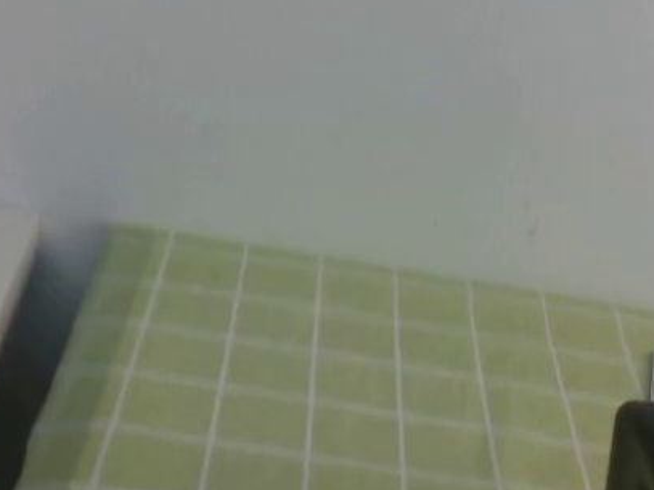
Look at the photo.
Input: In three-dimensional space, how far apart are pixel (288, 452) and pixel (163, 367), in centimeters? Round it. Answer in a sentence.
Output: From pixel (288, 452) to pixel (163, 367) it is 9 cm.
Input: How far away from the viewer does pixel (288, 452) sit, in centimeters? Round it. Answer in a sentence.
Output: Relative to the camera, pixel (288, 452) sits at a depth of 52 cm.
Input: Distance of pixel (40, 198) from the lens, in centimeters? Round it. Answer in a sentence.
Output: The depth of pixel (40, 198) is 66 cm.
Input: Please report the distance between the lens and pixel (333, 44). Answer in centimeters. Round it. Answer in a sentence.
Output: Pixel (333, 44) has a depth from the camera of 58 cm.
